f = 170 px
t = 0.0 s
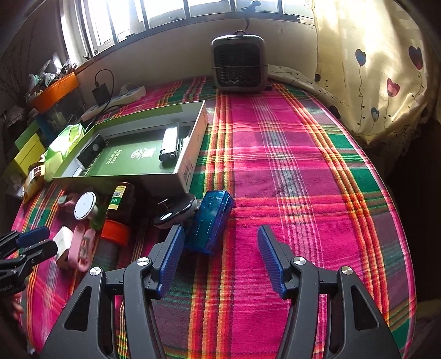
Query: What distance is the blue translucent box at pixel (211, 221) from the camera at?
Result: The blue translucent box at pixel (211, 221) lies at roughly 12.3 centimeters from the camera.
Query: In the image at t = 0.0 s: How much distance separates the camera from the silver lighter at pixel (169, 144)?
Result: From the look of it, the silver lighter at pixel (169, 144) is 20.8 centimeters from the camera.
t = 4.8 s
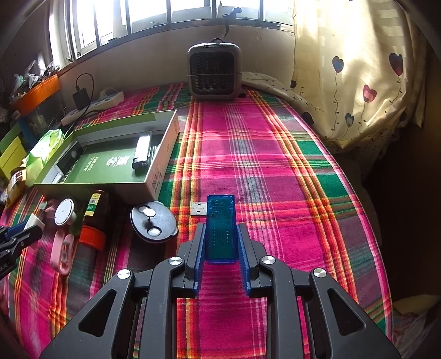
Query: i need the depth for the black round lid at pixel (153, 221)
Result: In camera coordinates, the black round lid at pixel (153, 221) has a depth of 13.6 centimeters.
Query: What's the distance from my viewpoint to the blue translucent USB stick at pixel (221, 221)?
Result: From the viewpoint of this photo, the blue translucent USB stick at pixel (221, 221) is 11.8 centimeters away.
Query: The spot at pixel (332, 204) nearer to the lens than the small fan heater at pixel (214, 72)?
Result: Yes
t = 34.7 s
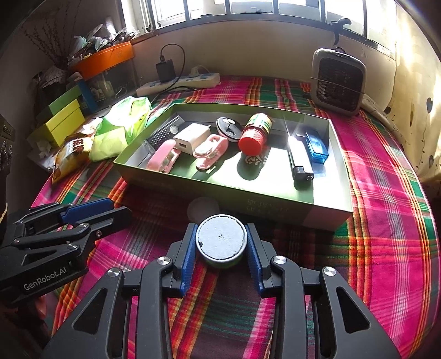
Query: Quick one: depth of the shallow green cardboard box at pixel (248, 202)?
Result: The depth of the shallow green cardboard box at pixel (248, 202) is 13.2 centimeters.
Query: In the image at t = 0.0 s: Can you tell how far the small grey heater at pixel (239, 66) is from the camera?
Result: The small grey heater at pixel (239, 66) has a depth from the camera of 27.7 centimeters.
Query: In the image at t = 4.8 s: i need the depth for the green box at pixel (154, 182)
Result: The distance between the lens and the green box at pixel (154, 182) is 16.2 centimeters.
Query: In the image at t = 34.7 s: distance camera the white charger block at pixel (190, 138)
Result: In camera coordinates, the white charger block at pixel (190, 138) has a depth of 19.8 centimeters.
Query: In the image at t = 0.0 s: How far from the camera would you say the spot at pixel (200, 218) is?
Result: The spot at pixel (200, 218) lies at roughly 12.7 centimeters from the camera.
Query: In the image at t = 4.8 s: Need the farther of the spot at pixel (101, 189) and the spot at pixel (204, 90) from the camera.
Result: Of the spot at pixel (101, 189) and the spot at pixel (204, 90), the one farther from the camera is the spot at pixel (204, 90).
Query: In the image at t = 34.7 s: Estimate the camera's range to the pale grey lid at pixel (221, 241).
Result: Measured from the camera, the pale grey lid at pixel (221, 241) is 10.5 centimeters away.
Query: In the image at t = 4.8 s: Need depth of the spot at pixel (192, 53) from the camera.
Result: The camera depth at the spot at pixel (192, 53) is 27.0 centimeters.
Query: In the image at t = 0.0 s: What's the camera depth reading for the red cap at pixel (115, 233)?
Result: Relative to the camera, the red cap at pixel (115, 233) sits at a depth of 11.9 centimeters.
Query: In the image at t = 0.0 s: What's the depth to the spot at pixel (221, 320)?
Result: The image puts the spot at pixel (221, 320) at a depth of 9.1 centimeters.
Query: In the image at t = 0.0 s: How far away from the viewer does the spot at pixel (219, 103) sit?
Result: The spot at pixel (219, 103) is at a depth of 30.0 centimeters.
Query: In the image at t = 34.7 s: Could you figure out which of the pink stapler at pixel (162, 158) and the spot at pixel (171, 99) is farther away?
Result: Of the pink stapler at pixel (162, 158) and the spot at pixel (171, 99), the one farther from the camera is the spot at pixel (171, 99).
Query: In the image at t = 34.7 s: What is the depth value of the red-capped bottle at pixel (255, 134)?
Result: The estimated depth of the red-capped bottle at pixel (255, 134) from the camera is 17.8 centimeters.
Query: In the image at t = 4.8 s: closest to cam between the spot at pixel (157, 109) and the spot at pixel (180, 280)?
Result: Of the spot at pixel (180, 280) and the spot at pixel (157, 109), the one nearer the lens is the spot at pixel (180, 280).
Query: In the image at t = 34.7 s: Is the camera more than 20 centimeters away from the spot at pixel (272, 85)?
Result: Yes
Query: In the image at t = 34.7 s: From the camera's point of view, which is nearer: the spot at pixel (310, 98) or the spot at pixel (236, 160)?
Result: Of the spot at pixel (236, 160) and the spot at pixel (310, 98), the one nearer the lens is the spot at pixel (236, 160).
